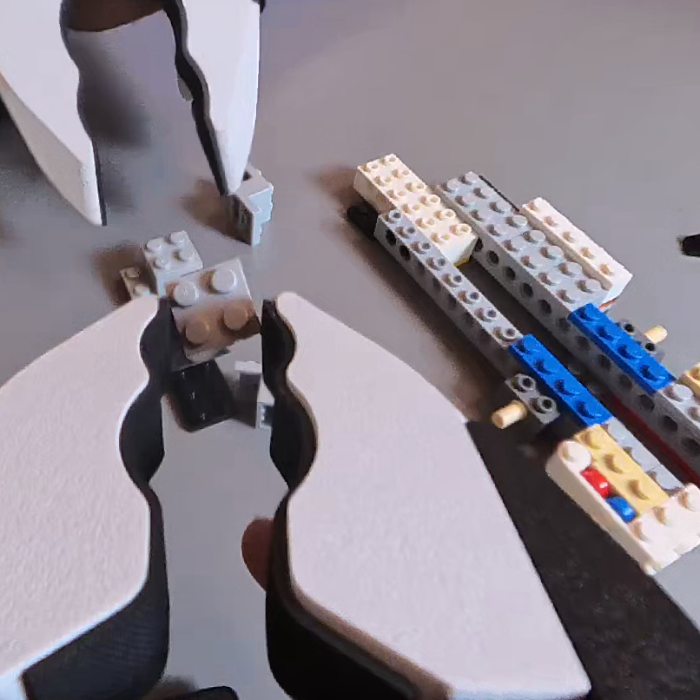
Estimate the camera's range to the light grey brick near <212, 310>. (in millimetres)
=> Around 136 millimetres.
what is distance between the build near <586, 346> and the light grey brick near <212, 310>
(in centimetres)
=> Roughly 13.5 centimetres in a straight line.
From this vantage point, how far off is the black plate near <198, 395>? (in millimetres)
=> Close to 206 millimetres.
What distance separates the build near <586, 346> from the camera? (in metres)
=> It's 0.230 metres away.
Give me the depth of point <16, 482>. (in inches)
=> 3.1 inches.
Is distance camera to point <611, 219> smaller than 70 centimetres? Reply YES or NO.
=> YES
